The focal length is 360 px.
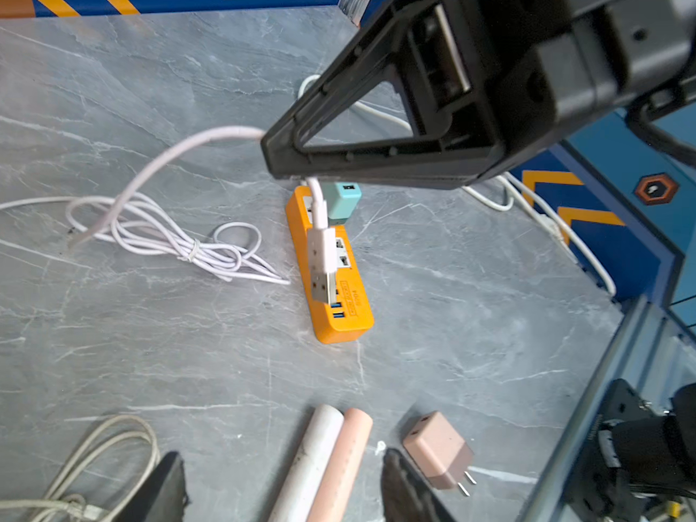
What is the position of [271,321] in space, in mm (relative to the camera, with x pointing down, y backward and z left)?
(53, -330, 74)

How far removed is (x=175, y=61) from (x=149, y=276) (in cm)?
30.1

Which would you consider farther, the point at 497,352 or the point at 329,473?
the point at 497,352

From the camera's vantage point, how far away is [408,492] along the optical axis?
8.1 cm

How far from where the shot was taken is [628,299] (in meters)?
0.671

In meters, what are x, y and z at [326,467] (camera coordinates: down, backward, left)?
(0.148, -0.274, 0.019)

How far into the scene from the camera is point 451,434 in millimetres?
333

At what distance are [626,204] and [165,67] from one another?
698 mm

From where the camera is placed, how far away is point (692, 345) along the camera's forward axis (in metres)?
0.650

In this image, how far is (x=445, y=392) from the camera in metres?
0.387

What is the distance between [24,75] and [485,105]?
17.92 inches

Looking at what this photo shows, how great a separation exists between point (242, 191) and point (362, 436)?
25.9cm

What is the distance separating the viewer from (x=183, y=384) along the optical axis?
26.6 cm

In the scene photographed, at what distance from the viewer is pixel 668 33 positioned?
3.80 inches

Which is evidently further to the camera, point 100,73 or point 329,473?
point 100,73

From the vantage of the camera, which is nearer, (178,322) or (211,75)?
(178,322)

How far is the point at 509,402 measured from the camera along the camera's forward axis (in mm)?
420

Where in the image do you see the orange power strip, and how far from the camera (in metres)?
[345,320], 0.333 metres
